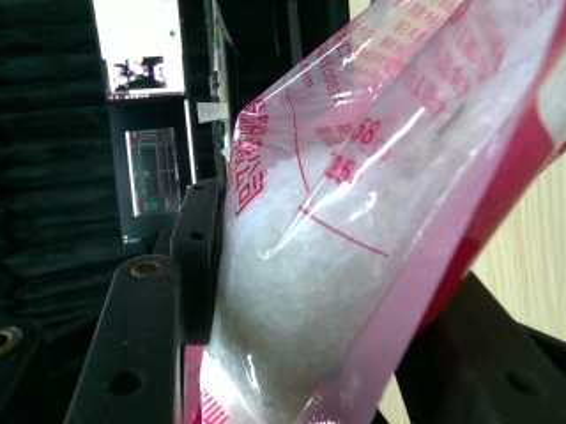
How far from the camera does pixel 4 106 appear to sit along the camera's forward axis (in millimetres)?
1733

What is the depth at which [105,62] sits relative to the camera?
152.8cm

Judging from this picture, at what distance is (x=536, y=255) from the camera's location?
28.4 cm

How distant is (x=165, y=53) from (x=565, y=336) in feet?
5.366

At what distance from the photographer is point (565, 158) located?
0.257m

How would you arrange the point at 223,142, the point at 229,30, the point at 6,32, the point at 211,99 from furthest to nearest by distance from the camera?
the point at 6,32 → the point at 211,99 → the point at 223,142 → the point at 229,30

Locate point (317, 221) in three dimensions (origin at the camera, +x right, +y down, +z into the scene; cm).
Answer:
(0.6, 0.2, 7.2)

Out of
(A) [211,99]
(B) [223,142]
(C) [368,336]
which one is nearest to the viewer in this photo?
(C) [368,336]

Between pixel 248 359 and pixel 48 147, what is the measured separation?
2083mm

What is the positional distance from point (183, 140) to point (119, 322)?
1.629m

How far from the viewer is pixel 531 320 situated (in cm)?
29.5

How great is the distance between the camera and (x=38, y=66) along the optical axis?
1.728m

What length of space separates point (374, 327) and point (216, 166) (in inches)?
60.50

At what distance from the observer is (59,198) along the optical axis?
181.2cm

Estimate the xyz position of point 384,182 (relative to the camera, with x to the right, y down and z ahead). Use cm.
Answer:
(1.7, -0.5, 6.7)

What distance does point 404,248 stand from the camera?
0.063m

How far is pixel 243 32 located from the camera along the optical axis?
3.428 feet

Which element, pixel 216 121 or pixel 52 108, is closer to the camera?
pixel 216 121

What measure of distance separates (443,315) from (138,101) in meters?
1.705

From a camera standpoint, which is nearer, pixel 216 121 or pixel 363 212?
pixel 363 212

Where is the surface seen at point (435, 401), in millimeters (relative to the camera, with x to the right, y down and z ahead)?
(25, 31, 66)

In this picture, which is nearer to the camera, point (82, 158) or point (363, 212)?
point (363, 212)

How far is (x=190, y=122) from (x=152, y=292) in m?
1.629
